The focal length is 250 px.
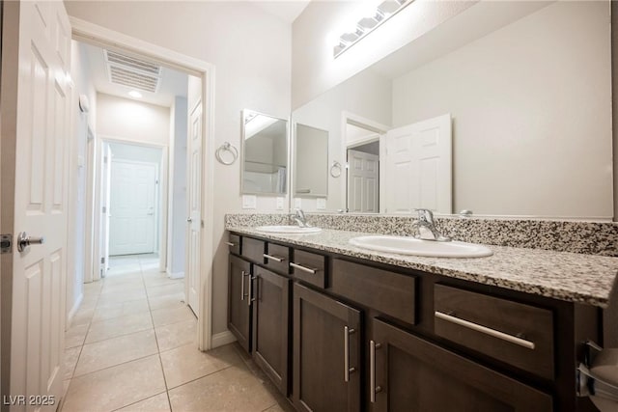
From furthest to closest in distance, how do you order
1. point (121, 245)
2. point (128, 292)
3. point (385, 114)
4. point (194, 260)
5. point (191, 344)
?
point (121, 245) → point (128, 292) → point (194, 260) → point (191, 344) → point (385, 114)

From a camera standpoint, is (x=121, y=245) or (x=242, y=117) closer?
(x=242, y=117)

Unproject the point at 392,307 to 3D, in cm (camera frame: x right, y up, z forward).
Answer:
(24, -29, 71)

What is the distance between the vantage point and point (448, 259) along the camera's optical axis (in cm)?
70

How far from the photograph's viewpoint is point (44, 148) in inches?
38.9

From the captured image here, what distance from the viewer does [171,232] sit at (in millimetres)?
3463

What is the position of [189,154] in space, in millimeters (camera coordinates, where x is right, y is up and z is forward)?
(-1281, 550, 2691)

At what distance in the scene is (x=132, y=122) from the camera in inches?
145

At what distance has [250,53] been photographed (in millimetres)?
2020

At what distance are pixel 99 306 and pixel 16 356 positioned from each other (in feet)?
6.71

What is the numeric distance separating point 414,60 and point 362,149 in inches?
20.9

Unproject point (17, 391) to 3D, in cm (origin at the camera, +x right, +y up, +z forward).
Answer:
(-93, -60, 80)

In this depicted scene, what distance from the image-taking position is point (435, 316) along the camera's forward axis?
0.61m

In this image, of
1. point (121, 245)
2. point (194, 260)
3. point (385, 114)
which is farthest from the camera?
point (121, 245)

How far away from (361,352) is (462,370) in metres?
0.32

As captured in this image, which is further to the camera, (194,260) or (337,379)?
(194,260)

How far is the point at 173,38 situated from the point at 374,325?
2091 millimetres

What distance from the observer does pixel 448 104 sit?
1.17m

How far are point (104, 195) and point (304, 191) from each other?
10.6ft

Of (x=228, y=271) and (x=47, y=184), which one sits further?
(x=228, y=271)

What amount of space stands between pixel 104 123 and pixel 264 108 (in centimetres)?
287

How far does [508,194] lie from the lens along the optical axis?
0.97m

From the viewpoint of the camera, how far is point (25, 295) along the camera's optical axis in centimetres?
85
